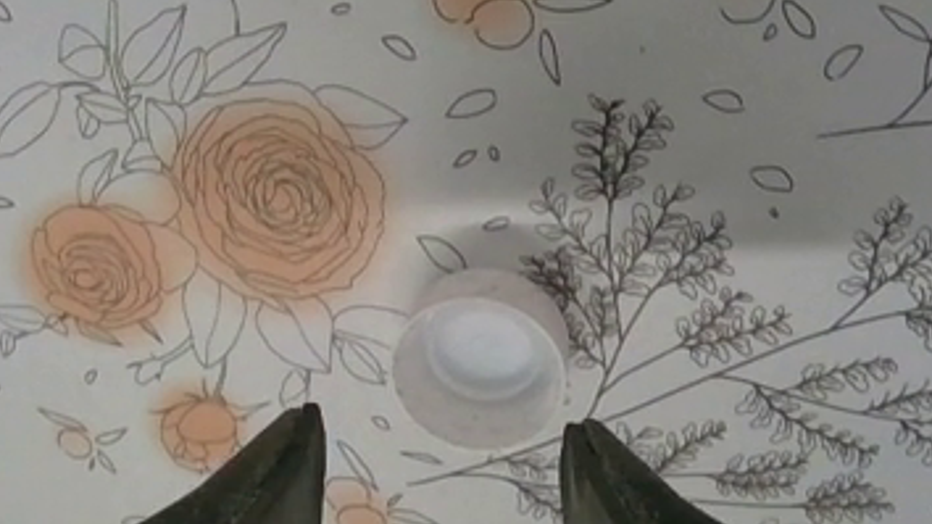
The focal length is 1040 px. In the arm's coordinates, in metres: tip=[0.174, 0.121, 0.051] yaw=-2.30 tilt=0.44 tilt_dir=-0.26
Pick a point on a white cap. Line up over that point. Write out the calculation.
White cap: at (480, 359)
Going straight down, the gripper lands at: (486, 323)
Error right in the image ~ 0.000 m
Error up in the image ~ -0.007 m
Image right, in the arm's axes = (cos(yaw), sin(yaw)) = (cos(-2.30), sin(-2.30)) = (-0.666, -0.746)
Image up, in the arm's axes = (-sin(yaw), cos(yaw)) = (0.746, -0.666)
Move = error right * image right + error up * image up = 0.000 * (-0.666, -0.746) + (-0.007) * (0.746, -0.666) = (-0.005, 0.005) m
Goal = tip + move = (0.174, 0.121) + (-0.005, 0.005) = (0.169, 0.126) m
Distance to move = sqrt((-0.005)**2 + 0.005**2) = 0.007 m
Lined up already (within 0.02 m)? 0.007 < 0.02, so yes
